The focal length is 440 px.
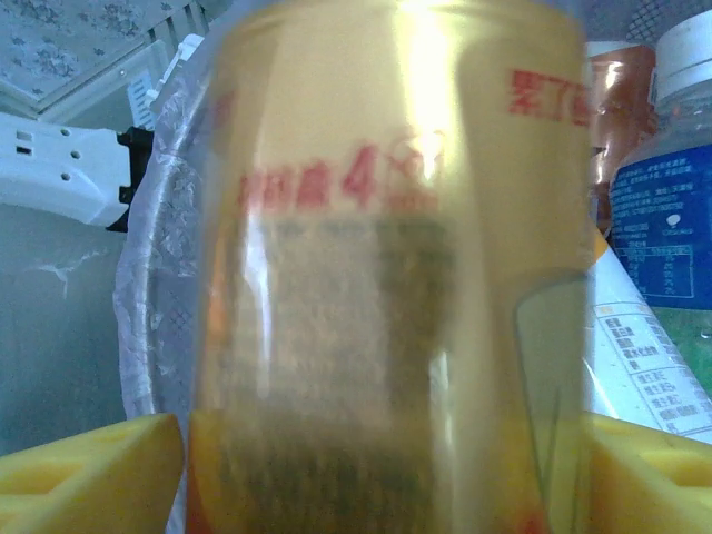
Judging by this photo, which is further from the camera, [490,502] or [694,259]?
[694,259]

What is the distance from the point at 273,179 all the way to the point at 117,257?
53.4 cm

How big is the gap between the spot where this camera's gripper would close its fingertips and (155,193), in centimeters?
11.4

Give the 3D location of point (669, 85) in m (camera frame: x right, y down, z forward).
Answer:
(0.100, -0.058, 0.138)

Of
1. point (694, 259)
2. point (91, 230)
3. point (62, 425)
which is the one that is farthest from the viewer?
point (91, 230)

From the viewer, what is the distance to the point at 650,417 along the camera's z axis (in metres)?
0.100

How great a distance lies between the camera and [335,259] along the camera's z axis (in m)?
0.066

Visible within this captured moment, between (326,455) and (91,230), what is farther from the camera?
(91,230)

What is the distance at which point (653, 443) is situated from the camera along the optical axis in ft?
0.239

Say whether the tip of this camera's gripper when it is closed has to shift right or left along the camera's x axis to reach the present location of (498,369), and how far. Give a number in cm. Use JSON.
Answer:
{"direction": "right", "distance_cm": 2.0}

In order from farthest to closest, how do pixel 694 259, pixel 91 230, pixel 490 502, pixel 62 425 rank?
pixel 91 230 > pixel 62 425 > pixel 694 259 > pixel 490 502

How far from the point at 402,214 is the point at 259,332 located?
0.095 feet

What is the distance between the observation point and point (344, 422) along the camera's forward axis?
2.54 inches

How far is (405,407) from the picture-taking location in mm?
63

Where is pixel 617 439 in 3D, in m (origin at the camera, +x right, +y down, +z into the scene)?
(0.045, 0.030, 0.074)

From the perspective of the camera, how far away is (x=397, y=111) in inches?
2.58

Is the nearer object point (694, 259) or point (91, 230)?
point (694, 259)

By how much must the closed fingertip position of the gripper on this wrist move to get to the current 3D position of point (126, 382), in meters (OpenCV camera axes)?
(-0.076, 0.002, 0.047)

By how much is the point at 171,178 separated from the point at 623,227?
0.518 ft

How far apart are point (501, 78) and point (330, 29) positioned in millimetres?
28

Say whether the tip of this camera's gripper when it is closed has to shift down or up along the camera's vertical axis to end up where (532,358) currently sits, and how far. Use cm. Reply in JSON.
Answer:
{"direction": "up", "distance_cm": 2.1}

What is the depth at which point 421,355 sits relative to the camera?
63 millimetres

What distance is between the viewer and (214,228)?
0.077 meters

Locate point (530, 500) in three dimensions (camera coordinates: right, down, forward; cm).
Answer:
(2.6, 3.5, 6.5)

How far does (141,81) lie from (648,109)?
1.935 ft

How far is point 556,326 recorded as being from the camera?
70 mm
